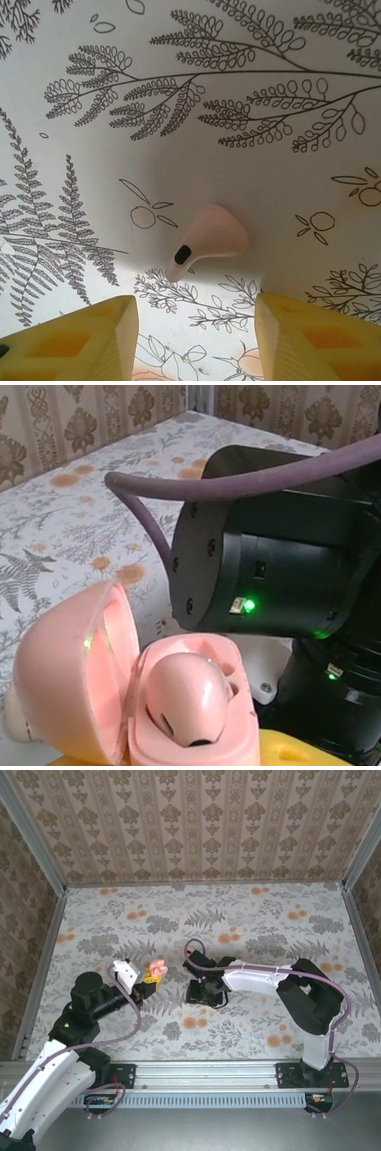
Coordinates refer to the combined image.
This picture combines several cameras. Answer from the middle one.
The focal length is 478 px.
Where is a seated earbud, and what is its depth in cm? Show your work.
Pixel: (186, 701)
Endpoints: (174, 741), (197, 654)
Apparent span = sqrt((197 - 174)^2 + (741 - 654)^2) = 90 px
Actual span: about 1.3 cm
Depth = focal length * actual span / apparent span = 478 * 1.3 / 90 = 6.9 cm
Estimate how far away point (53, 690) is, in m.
0.065
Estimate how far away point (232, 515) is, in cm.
15.6
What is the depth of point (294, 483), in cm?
14.3
